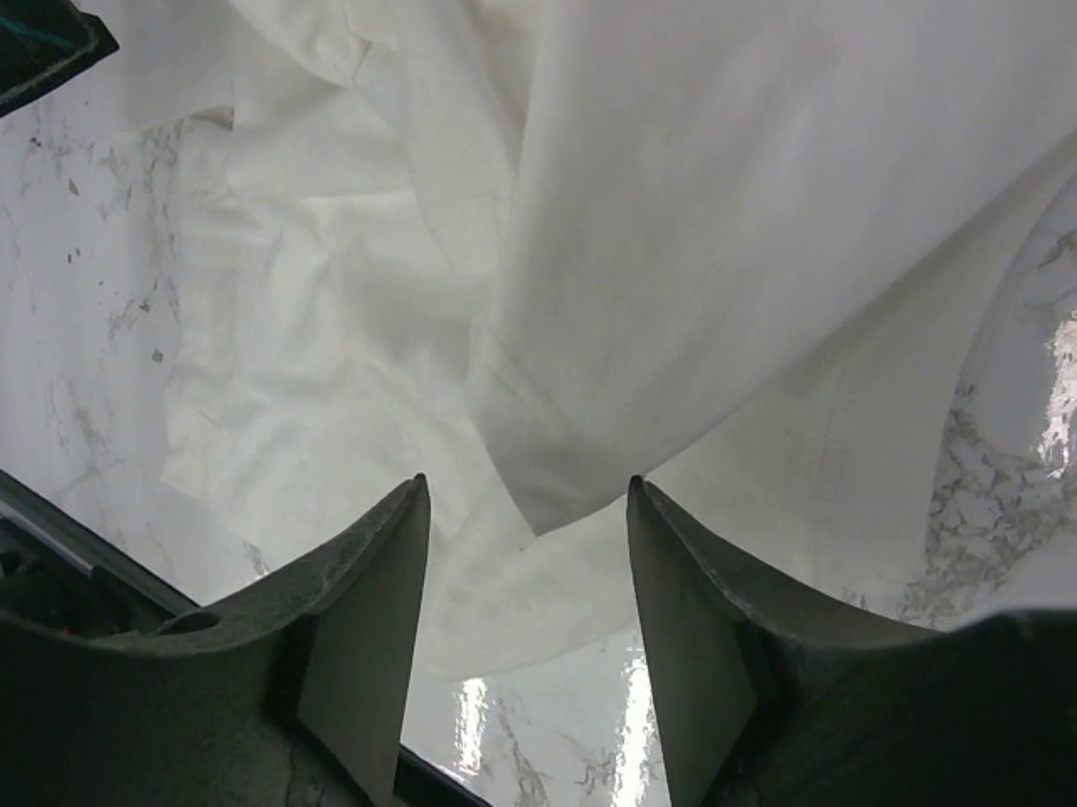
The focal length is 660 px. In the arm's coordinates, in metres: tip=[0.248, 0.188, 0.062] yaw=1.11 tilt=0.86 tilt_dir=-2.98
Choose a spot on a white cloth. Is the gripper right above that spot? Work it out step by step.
White cloth: at (679, 205)
Going straight down, the gripper lands at: (614, 453)
Offset right in the image ≈ 0.018 m
Offset up in the image ≈ 0.066 m
Image right, in the arm's axes = (cos(yaw), sin(yaw)) = (cos(1.11), sin(1.11)) = (0.445, 0.896)
Image up, in the arm's axes = (-sin(yaw), cos(yaw)) = (-0.896, 0.445)
Move = offset right × image right + offset up × image up = 0.018 × (0.445, 0.896) + 0.066 × (-0.896, 0.445) = (-0.051, 0.045) m
New position = tip + move = (0.248, 0.188) + (-0.051, 0.045) = (0.197, 0.233) m
Length of the move = √((-0.051)² + 0.045²) = 0.068 m
Lined up (within 0.02 m)? 0.068 ≥ 0.02, so no
